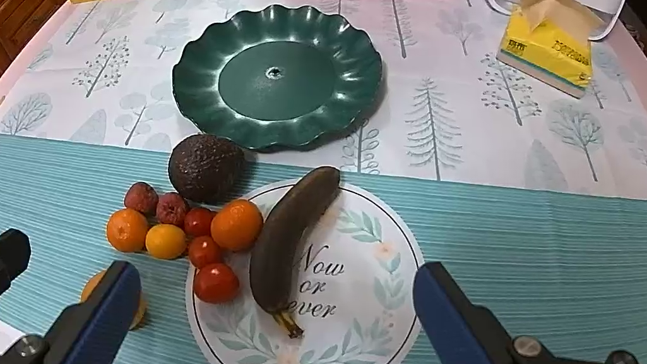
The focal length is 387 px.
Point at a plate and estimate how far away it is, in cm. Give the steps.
Position in the image: (205, 98)
Endpoints: (171, 78), (384, 78)
Apparent span = 384 - 171 = 213 px
Actual span: about 24.1 cm
Distance = focal length * actual span / apparent span = 387 * 24.1 / 213 = 43.8 cm
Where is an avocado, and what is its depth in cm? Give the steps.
Position in the image: (206, 168)
Endpoints: (169, 158), (242, 180)
Apparent span = sqrt((242 - 169)^2 + (180 - 158)^2) = 76 px
Actual span: about 6.8 cm
Distance = focal length * actual span / apparent span = 387 * 6.8 / 76 = 34.6 cm
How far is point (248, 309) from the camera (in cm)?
29.9
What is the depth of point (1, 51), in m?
1.119
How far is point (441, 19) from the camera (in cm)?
50.6
